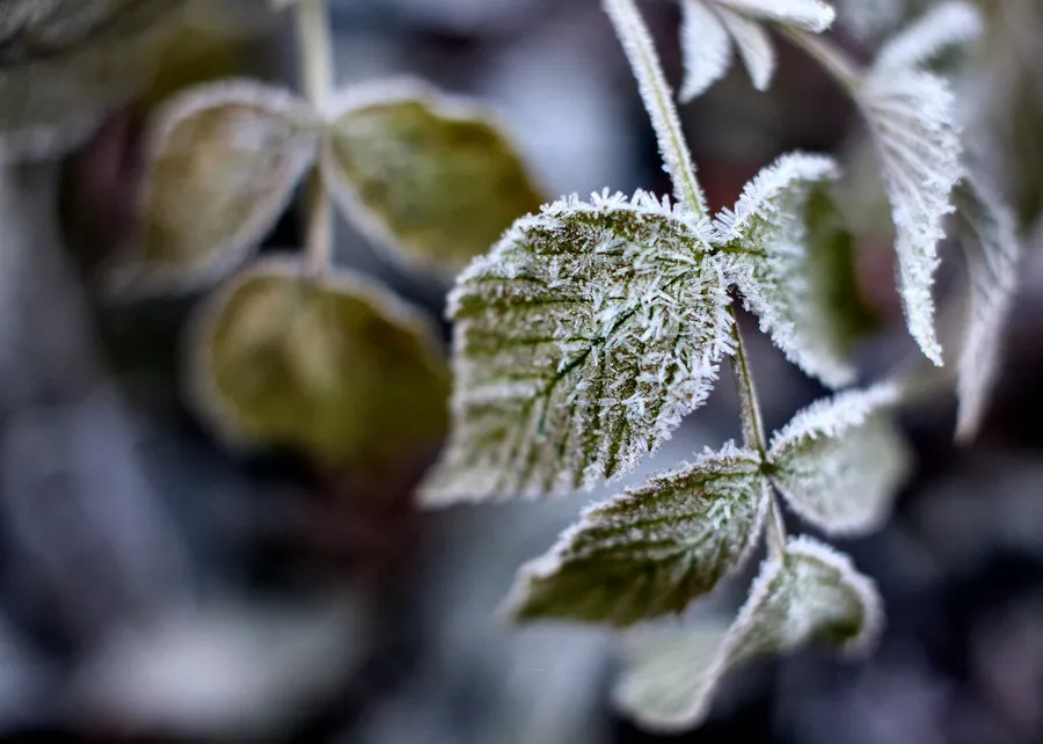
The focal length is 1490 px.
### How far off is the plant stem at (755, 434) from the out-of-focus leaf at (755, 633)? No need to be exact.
3 cm

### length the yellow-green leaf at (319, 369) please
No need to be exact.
5 cm

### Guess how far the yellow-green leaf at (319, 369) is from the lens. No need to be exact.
30 cm

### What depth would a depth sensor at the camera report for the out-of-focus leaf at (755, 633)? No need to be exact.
21 cm

